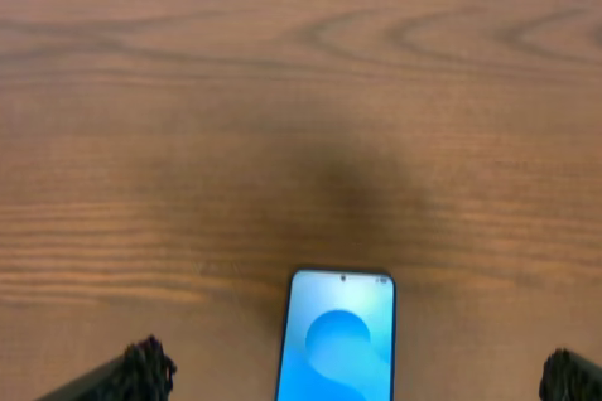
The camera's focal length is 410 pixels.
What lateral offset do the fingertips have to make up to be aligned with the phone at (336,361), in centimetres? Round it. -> Something like 1 cm left.
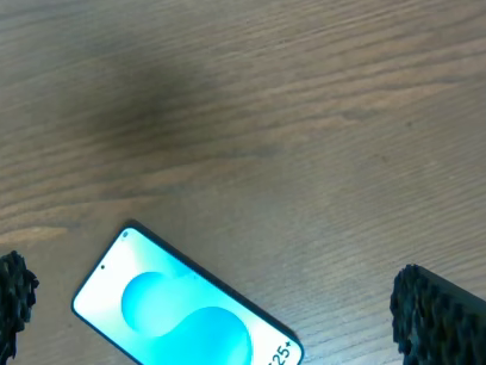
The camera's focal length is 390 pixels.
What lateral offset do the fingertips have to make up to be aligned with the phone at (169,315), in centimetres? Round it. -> Something like 3 cm left.
